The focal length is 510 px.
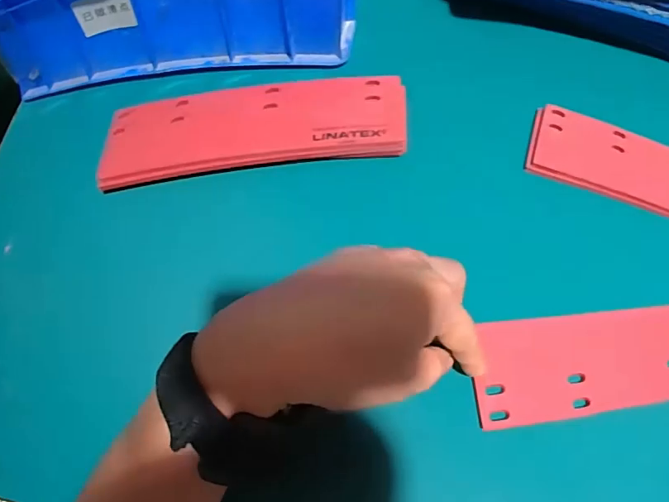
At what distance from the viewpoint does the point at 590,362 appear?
269 millimetres

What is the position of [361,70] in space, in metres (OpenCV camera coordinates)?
(0.013, -0.140, 0.382)

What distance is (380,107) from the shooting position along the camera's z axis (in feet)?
1.12

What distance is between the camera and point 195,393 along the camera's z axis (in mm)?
183

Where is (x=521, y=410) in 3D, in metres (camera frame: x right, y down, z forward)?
(0.102, 0.089, 0.260)

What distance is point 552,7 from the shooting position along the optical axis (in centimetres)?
36.0

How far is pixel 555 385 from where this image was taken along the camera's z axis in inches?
10.40

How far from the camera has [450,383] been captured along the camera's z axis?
27.2 centimetres

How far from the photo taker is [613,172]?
0.32 metres

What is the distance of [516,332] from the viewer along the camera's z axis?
0.28 metres

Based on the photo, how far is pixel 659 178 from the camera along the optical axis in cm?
31.3
